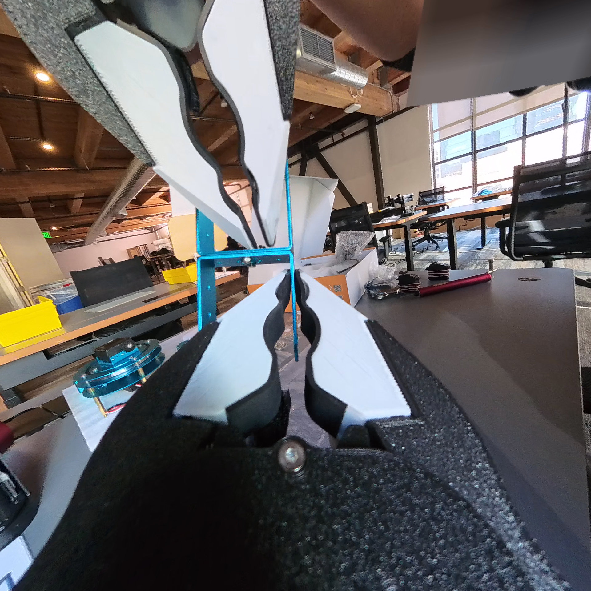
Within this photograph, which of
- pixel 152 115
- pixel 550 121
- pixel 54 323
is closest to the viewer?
pixel 152 115

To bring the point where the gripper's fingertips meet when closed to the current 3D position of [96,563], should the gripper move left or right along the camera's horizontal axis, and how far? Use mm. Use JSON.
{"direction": "left", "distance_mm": 31}

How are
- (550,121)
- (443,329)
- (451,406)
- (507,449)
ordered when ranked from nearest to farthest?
(451,406) → (507,449) → (443,329) → (550,121)

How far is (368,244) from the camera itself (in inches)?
98.65

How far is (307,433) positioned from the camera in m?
0.274

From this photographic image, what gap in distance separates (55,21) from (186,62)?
0.044 metres

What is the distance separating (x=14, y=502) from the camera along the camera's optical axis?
0.791 ft

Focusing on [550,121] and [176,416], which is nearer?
[176,416]

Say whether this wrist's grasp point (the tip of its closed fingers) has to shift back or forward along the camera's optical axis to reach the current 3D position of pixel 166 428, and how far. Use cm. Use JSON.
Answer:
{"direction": "back", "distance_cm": 9.3}

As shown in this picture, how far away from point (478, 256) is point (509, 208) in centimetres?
170.7

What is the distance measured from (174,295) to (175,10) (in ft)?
4.293

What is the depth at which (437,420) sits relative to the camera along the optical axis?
62 millimetres

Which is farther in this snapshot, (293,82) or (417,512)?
(293,82)

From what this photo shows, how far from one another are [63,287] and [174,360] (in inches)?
218.52

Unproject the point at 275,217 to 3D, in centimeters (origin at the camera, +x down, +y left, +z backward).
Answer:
(-4.4, 1.1, -13.9)

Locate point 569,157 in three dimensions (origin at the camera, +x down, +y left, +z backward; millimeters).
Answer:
(-828, -1650, -1491)

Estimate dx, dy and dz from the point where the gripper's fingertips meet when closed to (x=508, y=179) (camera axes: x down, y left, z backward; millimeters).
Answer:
(-2265, -4169, -4711)

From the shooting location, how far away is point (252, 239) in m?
0.143

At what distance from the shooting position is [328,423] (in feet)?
0.240

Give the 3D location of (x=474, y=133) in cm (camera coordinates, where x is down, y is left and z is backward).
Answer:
(-324.6, -358.6, -497.6)

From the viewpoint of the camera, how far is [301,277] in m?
0.124

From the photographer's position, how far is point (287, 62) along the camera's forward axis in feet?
0.317

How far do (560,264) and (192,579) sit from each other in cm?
349.7

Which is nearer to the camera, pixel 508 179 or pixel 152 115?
pixel 152 115

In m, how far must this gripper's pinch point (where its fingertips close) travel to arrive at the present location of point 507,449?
0.240

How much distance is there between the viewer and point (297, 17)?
0.294 ft

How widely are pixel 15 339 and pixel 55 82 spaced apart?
426.2 centimetres
